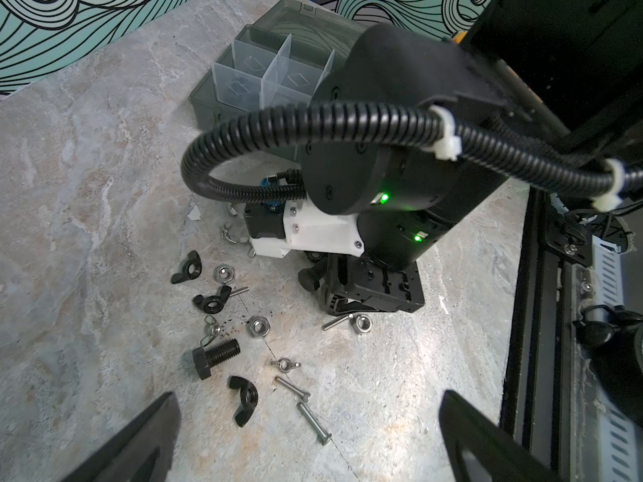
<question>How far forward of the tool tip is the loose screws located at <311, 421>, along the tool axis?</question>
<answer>About 3.6 inches.</answer>
